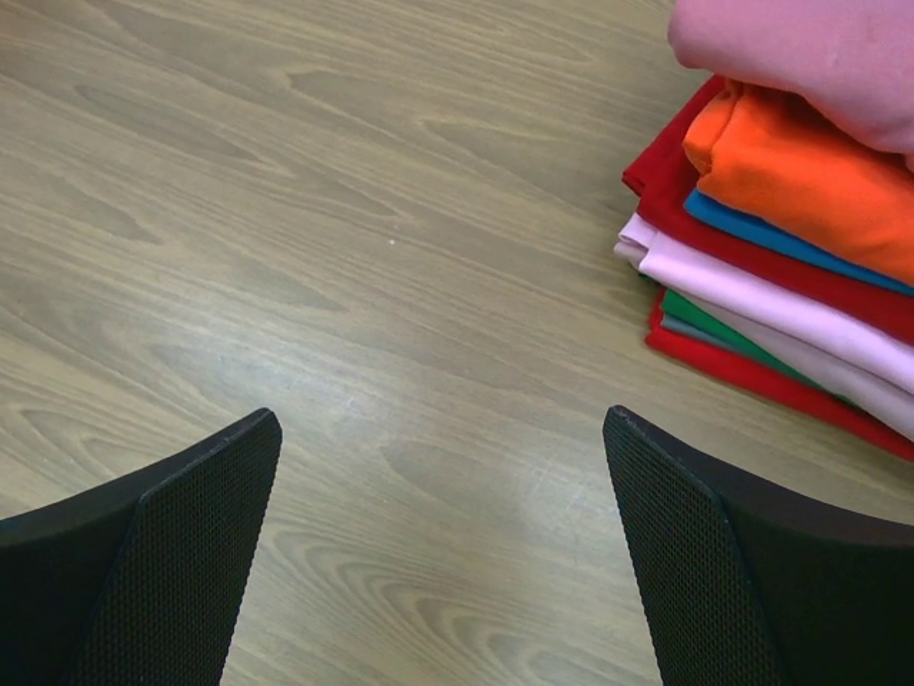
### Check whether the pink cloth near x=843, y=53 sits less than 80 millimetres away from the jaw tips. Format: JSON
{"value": false}

